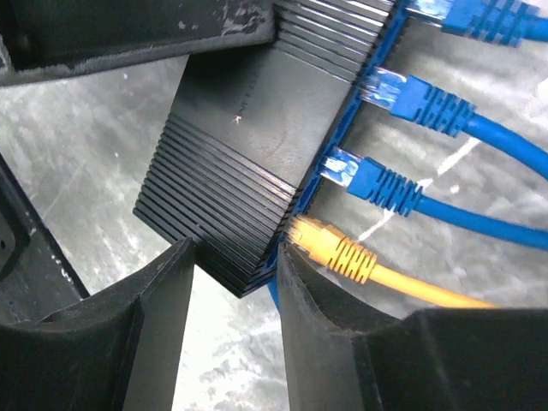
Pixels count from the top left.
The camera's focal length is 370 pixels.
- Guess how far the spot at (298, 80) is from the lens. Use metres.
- It's about 0.12 m away.
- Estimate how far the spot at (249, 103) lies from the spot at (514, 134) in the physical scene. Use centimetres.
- They're about 8 cm apart.
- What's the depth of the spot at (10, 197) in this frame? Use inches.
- Around 10 in.
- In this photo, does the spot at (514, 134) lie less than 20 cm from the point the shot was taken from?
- yes
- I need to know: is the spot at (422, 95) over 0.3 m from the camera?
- no
